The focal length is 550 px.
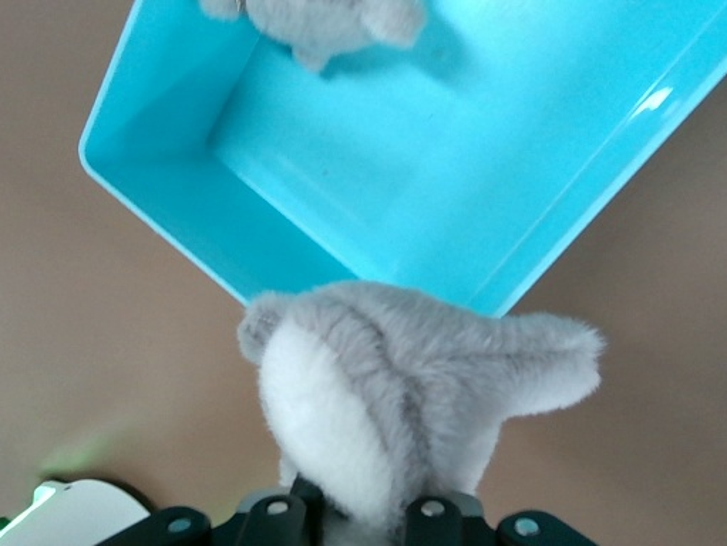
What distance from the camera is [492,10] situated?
31.5 cm

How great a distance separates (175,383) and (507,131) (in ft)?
1.14

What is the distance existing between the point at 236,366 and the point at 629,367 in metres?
0.30

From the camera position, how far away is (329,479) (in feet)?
0.41

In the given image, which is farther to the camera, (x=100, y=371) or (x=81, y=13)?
(x=100, y=371)

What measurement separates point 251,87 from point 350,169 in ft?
0.29

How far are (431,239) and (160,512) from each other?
0.904 ft

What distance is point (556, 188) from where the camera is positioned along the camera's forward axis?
1.078ft

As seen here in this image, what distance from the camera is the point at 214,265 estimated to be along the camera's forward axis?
32.2 cm

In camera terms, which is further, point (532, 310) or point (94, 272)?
point (94, 272)

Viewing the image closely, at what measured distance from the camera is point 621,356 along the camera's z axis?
34.3 cm

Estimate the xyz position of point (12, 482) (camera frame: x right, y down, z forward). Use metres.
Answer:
(-0.377, 0.226, 0.615)

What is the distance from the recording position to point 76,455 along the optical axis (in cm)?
56.4

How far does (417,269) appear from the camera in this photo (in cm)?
37.6

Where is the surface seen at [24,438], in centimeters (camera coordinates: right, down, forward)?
(-34.6, 17.0, 58.5)

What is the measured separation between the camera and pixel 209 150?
0.41m

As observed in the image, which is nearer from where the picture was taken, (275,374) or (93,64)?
(275,374)

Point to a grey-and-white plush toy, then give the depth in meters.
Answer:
(399, 401), 0.125 meters
